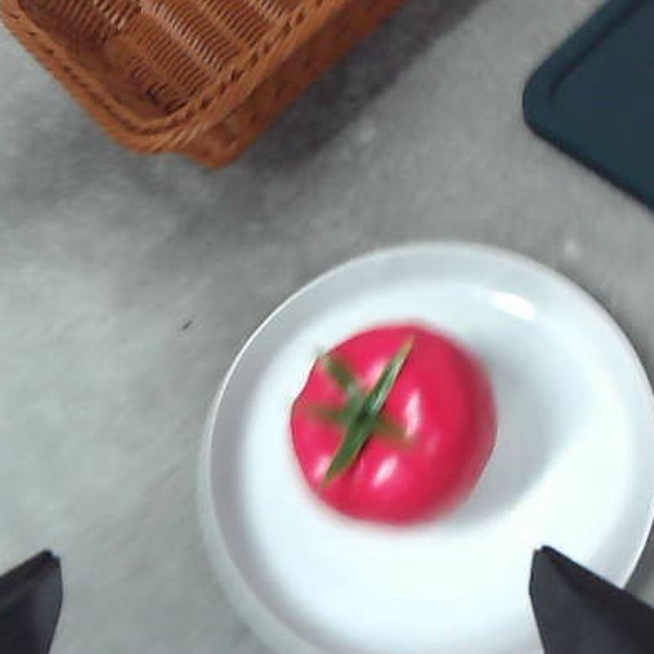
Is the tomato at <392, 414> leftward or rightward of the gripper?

right

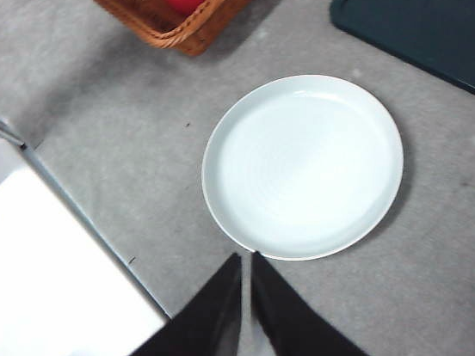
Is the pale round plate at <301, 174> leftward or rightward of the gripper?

right

